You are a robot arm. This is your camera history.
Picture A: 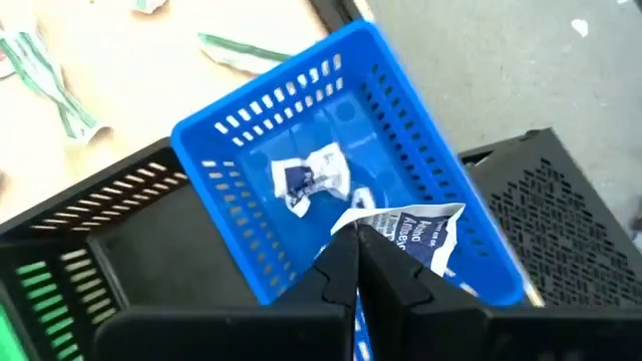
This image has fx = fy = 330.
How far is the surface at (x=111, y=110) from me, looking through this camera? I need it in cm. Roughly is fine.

21

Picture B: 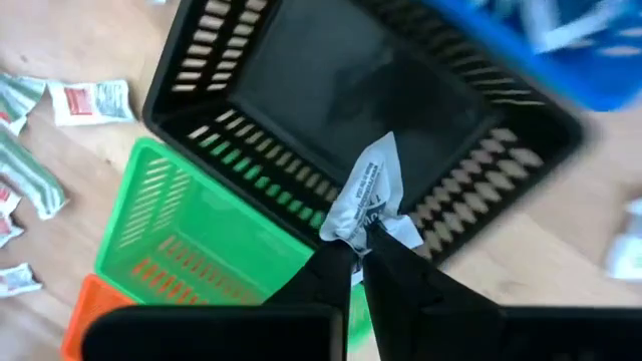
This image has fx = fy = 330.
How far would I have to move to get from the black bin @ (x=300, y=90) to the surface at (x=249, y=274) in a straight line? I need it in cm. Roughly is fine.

14

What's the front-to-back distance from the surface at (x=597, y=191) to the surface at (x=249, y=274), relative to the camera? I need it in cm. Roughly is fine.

8

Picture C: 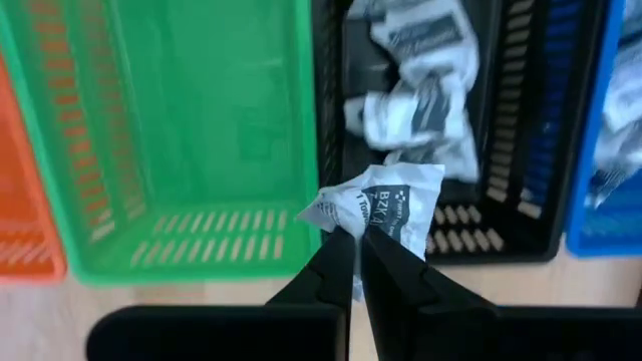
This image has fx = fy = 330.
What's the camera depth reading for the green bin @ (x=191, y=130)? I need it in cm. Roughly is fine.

18

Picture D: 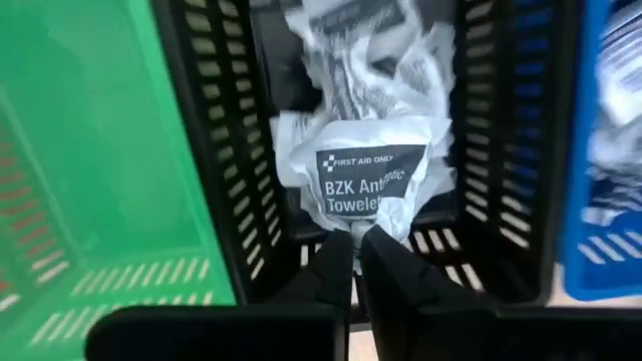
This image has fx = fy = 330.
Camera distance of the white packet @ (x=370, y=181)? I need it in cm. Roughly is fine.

11

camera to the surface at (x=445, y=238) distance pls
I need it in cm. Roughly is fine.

15

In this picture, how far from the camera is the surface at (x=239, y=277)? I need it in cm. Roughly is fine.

12

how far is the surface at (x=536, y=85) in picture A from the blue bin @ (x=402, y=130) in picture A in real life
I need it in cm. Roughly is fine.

98

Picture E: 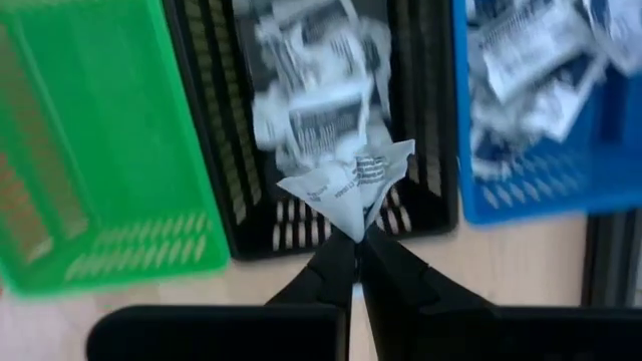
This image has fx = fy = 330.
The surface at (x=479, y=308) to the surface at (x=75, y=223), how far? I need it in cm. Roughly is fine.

23

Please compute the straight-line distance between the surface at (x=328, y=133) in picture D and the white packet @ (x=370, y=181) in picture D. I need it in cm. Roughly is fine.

2

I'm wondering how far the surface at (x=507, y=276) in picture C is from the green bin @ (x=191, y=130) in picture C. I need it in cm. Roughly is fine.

22

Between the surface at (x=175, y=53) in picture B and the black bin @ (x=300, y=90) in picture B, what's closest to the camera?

surface at (x=175, y=53) in picture B

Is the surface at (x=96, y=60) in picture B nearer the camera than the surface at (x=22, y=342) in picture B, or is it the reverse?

surface at (x=96, y=60) in picture B

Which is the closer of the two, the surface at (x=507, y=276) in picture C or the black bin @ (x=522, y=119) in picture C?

black bin @ (x=522, y=119) in picture C

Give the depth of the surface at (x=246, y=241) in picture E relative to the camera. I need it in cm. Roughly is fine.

17

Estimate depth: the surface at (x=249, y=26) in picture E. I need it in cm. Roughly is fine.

17

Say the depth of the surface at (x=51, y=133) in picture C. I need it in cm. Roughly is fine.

13

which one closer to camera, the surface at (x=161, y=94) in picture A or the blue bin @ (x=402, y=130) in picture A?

blue bin @ (x=402, y=130) in picture A

